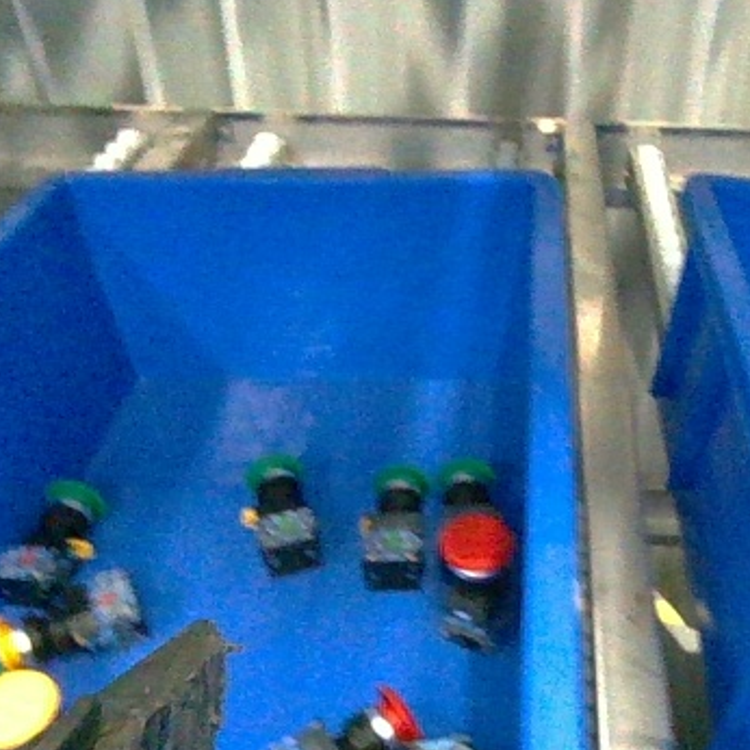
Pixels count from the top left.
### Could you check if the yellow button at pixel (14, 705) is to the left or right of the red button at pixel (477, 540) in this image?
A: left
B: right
A

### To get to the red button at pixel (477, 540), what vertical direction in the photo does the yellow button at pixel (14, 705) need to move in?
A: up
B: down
A

